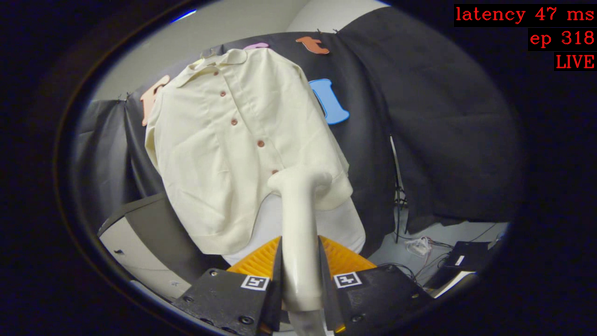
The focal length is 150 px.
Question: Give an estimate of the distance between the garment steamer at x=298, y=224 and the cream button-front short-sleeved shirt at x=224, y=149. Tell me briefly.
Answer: Roughly 24.6 cm.

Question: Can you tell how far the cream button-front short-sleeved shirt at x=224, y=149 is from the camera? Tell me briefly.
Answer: 28.3 cm or so.

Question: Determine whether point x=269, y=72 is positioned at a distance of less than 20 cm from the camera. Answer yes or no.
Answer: No

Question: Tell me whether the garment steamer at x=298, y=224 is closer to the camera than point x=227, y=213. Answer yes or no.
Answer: Yes

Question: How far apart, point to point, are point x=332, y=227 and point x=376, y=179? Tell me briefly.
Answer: 62.1 cm

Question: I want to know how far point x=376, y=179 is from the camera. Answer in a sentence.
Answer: It's about 81.5 cm away.

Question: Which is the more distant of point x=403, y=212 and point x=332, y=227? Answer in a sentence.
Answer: Point x=403, y=212 lies farther out.

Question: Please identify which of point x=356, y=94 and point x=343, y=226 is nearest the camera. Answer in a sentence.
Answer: The nearer one is point x=343, y=226.

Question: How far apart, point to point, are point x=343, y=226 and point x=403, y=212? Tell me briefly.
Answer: About 115.6 cm.

